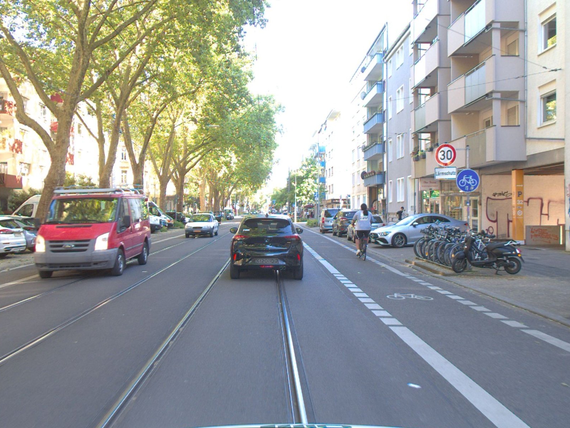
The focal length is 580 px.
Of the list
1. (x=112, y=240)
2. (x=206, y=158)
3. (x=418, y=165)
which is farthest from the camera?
(x=206, y=158)

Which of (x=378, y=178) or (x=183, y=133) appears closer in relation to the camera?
(x=378, y=178)

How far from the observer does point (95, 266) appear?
13535mm

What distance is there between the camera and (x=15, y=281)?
523 inches

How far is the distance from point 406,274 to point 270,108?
5604 cm

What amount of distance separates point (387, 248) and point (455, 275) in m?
10.7

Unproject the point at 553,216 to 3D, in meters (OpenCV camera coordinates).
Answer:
(13.70, 0.13, 29.64)

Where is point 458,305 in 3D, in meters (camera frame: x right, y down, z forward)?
(3.09, 1.55, 10.32)

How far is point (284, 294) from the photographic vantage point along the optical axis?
10486mm

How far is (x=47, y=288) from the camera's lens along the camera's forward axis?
11576 mm

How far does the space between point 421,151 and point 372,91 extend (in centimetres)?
2239

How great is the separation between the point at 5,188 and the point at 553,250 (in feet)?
140

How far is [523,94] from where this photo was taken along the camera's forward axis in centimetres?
2436

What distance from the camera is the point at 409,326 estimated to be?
813 centimetres

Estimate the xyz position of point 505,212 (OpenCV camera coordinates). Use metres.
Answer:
(11.27, -0.10, 29.56)

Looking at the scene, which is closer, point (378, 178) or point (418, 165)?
point (418, 165)

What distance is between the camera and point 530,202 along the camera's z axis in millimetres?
29626

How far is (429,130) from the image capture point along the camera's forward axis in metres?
36.4

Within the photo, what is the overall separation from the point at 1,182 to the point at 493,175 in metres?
36.3

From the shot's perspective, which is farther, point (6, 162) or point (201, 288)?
point (6, 162)

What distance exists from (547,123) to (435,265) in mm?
9464

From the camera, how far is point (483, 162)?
1067 inches

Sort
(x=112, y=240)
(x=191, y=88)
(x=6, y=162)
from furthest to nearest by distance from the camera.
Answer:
(x=6, y=162), (x=191, y=88), (x=112, y=240)
